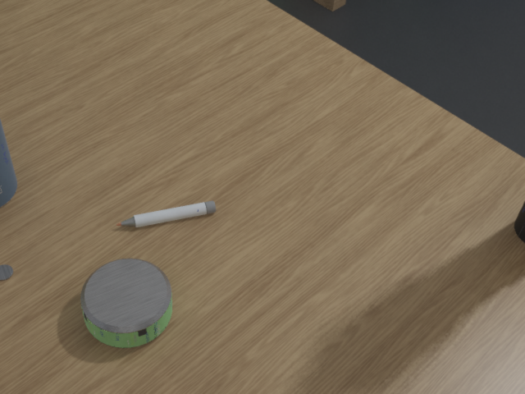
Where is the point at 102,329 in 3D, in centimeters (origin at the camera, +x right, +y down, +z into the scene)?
(-14.5, 12.1, 68.1)

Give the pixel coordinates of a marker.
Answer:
(170, 214)

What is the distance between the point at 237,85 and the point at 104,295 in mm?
377

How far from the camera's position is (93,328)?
0.690 m

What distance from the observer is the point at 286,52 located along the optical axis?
40.21 inches

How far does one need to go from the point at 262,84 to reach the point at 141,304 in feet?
1.279

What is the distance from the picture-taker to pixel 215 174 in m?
0.861

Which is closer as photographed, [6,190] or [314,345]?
[314,345]

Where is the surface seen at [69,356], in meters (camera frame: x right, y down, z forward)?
(-0.180, 0.148, 0.694)

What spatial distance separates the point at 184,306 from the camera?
0.738 meters

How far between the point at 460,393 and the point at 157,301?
0.295 metres

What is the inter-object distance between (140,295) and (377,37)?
1.804 meters

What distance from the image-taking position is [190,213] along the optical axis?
806 millimetres

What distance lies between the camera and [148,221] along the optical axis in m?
0.795

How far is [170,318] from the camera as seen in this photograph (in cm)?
72.1

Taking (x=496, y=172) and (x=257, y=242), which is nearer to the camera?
(x=257, y=242)

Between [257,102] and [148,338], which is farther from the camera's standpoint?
[257,102]

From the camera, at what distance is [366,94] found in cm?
97.2
